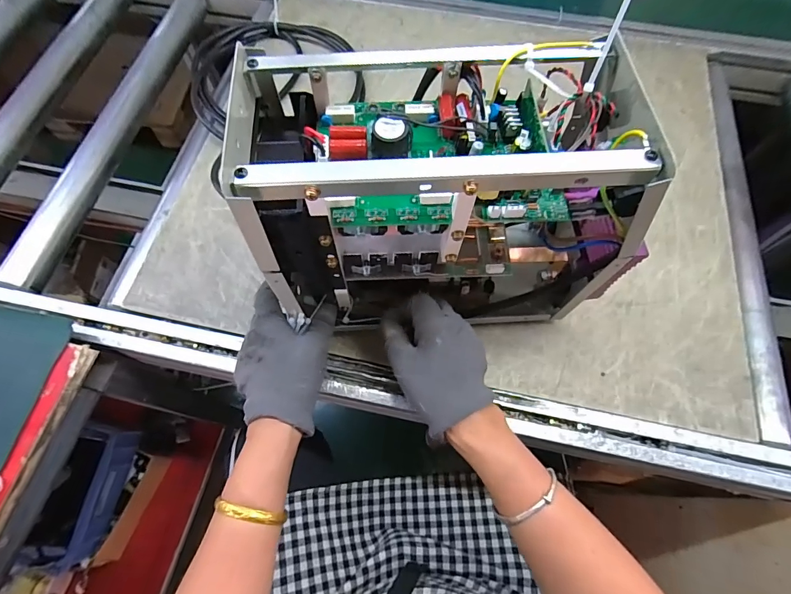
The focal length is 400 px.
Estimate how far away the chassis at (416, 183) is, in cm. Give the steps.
Endpoints: (213, 180), (675, 171)
Physical size: about 41.4 cm
Size in pixels = sqrt((675 - 213)^2 + (180 - 171)^2) = 462 px
Depth = focal length * physical size / size in pixels = 400 * 41.4 / 462 = 35.8 cm
